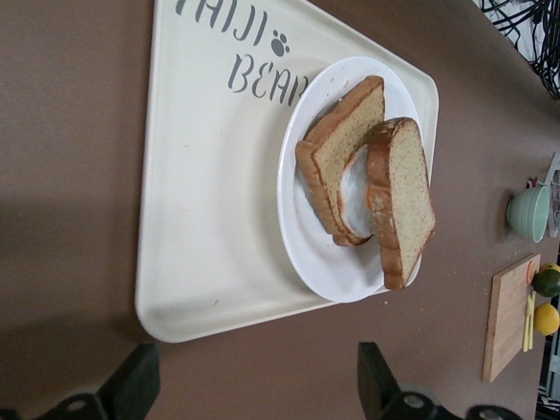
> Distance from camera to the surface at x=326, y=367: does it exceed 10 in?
yes
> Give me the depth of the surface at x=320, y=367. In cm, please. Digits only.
37.7
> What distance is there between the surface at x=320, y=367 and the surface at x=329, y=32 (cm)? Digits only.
32.6
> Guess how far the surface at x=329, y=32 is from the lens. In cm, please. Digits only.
33.4
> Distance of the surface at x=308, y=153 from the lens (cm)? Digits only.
28.2
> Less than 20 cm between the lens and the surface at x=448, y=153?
no
